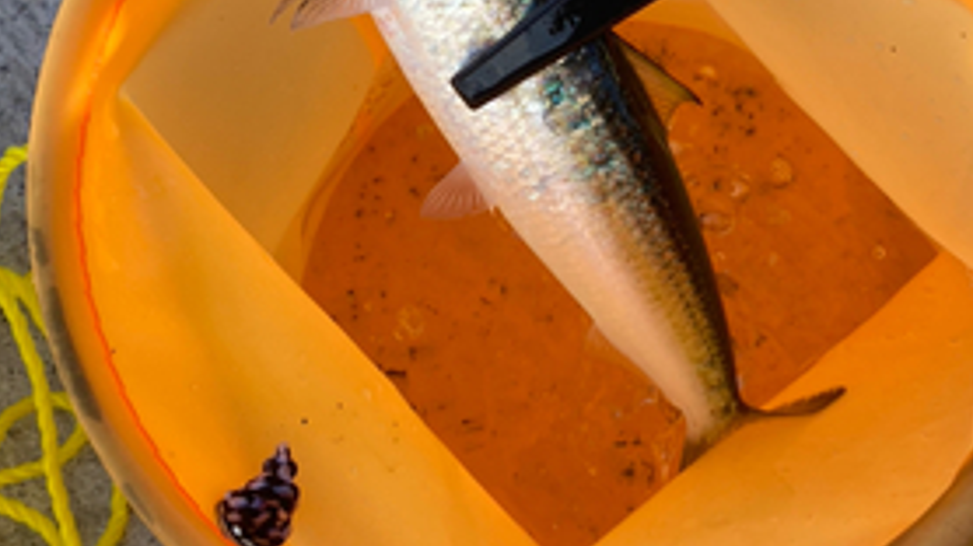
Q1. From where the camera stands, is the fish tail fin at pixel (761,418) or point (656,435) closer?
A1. the fish tail fin at pixel (761,418)

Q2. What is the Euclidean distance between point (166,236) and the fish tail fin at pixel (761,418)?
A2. 130 millimeters

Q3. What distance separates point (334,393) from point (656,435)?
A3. 99 millimeters

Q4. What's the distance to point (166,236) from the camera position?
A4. 380 millimeters

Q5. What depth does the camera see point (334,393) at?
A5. 385 millimeters

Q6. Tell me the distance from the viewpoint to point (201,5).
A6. 389 millimeters

